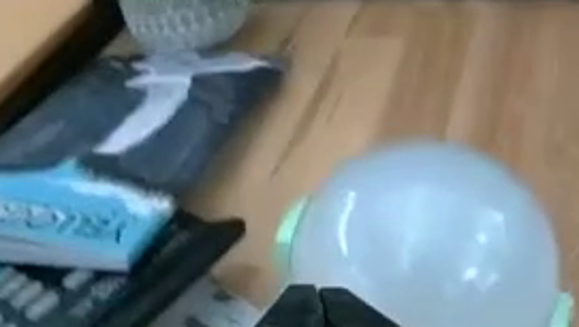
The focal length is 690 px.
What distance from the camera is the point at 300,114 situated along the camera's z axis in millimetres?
427

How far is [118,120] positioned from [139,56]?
0.294ft

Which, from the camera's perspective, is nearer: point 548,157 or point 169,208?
point 169,208

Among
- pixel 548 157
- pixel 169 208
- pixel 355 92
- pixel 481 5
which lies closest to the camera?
pixel 169 208

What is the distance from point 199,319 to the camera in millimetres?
305

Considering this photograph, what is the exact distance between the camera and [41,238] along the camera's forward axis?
310mm

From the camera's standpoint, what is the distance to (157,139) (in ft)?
1.269

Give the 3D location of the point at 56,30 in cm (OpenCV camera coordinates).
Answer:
(-20.0, -11.3, 58.3)

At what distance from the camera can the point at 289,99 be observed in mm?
441

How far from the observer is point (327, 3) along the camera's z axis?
0.535m

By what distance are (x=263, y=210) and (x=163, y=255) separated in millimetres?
74

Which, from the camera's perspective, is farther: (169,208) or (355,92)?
(355,92)

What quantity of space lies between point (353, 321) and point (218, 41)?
0.421m

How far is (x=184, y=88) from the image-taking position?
17.30 inches

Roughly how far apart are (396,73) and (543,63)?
0.087 meters

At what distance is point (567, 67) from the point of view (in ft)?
1.398

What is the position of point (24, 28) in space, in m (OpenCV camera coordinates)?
(-0.233, -0.118, 0.596)

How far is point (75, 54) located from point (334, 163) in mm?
239

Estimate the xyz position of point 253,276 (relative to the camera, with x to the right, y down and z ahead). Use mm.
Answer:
(-18, 54, 327)

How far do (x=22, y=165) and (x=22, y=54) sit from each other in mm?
209

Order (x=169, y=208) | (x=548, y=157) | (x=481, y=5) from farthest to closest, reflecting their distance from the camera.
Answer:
(x=481, y=5) → (x=548, y=157) → (x=169, y=208)

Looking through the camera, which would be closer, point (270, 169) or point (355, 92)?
point (270, 169)

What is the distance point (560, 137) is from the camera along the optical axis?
0.378m
